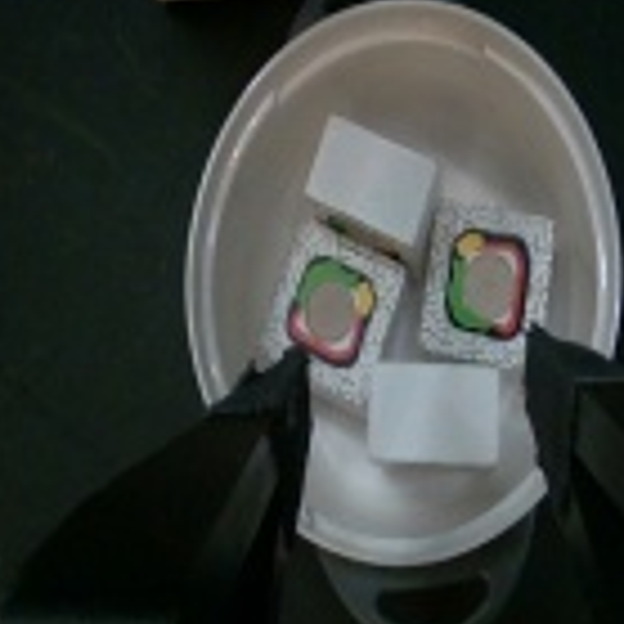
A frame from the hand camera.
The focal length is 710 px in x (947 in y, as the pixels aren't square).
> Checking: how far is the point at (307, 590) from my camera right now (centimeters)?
29.2 cm or so.
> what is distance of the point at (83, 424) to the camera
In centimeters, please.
I'd say 32.5 cm.
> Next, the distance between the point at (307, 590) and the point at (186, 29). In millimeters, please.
Estimated: 206 mm.
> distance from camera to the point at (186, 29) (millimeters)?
349 mm or so.
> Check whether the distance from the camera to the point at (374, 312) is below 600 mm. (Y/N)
Y.
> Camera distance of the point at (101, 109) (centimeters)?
Estimated at 35.2 cm.
